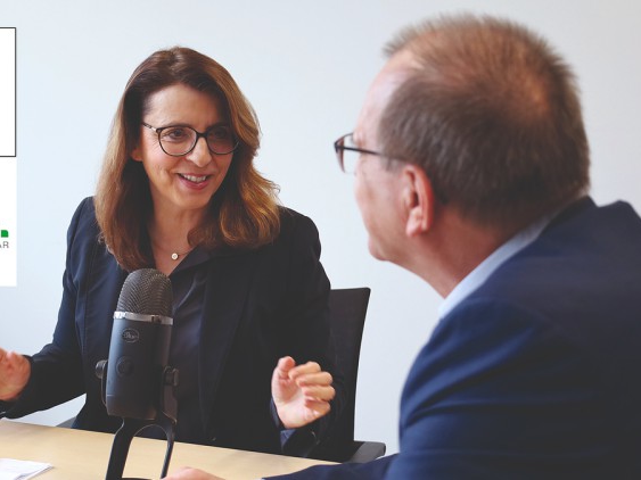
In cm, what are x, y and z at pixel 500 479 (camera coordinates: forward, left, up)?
(103, -19, -26)

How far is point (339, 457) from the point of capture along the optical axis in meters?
2.20

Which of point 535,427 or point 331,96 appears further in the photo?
point 331,96

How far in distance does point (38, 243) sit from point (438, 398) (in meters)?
3.32

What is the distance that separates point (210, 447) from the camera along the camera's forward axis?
1.90 meters

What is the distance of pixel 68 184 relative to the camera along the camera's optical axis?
4.03m

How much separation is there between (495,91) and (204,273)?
1.24 metres

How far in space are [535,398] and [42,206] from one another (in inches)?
134

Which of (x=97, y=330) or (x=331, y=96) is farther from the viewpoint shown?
(x=331, y=96)

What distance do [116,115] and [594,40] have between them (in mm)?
1805

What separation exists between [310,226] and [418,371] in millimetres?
1239

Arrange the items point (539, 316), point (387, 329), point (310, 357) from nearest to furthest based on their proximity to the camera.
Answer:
point (539, 316)
point (310, 357)
point (387, 329)

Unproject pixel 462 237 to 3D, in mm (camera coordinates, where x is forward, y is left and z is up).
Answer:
(1209, -180, 4)

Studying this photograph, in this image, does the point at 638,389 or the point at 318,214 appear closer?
the point at 638,389

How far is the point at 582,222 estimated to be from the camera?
1.15 metres

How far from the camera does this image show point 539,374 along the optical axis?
100 centimetres

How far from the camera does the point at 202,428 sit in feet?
7.00

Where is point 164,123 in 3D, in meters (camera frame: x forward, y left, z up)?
(2.20, 0.36, 0.27)

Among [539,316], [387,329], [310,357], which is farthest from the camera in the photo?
[387,329]

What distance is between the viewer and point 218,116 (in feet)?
7.21

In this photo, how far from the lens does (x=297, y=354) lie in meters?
2.23

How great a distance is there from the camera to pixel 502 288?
104cm

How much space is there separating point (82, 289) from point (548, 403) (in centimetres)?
150
